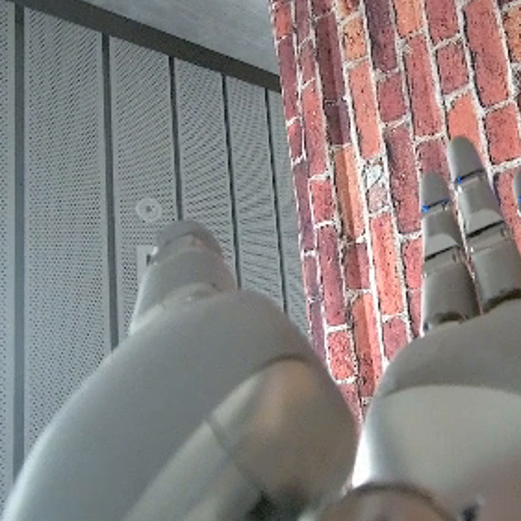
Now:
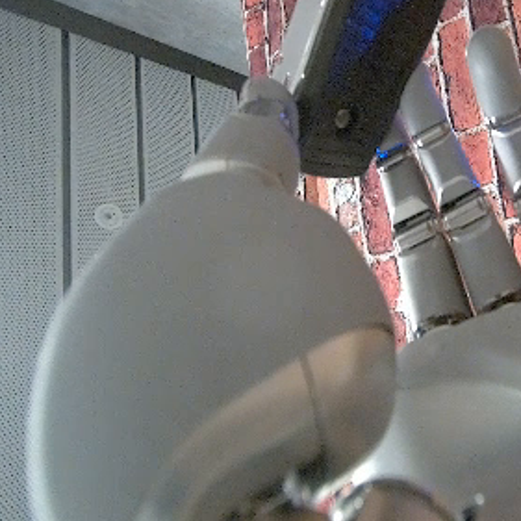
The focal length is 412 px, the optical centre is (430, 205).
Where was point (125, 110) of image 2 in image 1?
[161, 108]
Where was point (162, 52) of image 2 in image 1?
[195, 53]
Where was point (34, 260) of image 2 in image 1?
[82, 251]
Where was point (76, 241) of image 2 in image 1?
[121, 236]
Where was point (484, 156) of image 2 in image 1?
[513, 130]
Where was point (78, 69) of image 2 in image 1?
[118, 72]
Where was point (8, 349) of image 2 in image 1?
[61, 334]
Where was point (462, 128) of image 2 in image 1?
[490, 103]
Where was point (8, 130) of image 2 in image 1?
[56, 129]
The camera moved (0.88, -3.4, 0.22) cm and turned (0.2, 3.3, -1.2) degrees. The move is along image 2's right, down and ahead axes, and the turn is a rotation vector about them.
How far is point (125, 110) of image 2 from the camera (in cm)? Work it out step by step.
In image 1: (161, 108)
Lens distortion: small, but non-square pixels can throw off triangulation
Depth: about 132.8 cm
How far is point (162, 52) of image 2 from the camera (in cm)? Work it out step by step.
In image 1: (195, 53)
Lens distortion: small, but non-square pixels can throw off triangulation
Depth: about 147.6 cm
